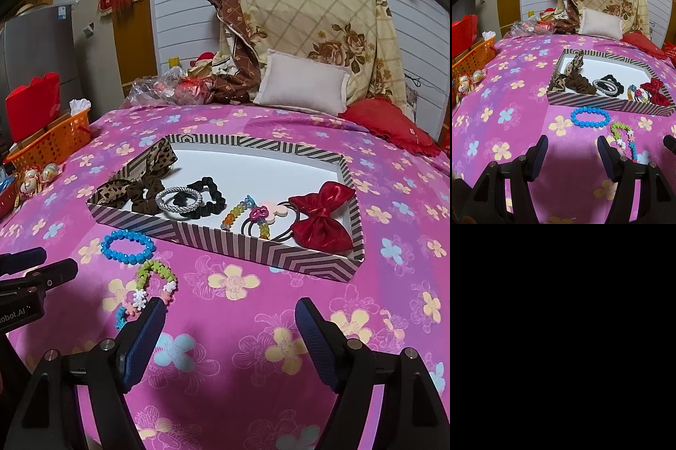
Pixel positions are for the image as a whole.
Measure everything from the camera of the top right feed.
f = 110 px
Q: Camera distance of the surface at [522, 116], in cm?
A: 20.3 centimetres
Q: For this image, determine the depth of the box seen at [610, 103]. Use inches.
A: 7.4 inches
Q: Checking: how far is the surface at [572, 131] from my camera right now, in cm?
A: 18.3 centimetres
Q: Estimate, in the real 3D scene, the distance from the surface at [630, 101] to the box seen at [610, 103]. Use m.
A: 0.041 metres
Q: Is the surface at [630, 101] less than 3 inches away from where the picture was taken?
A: no
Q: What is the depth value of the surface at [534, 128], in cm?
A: 18.8 centimetres
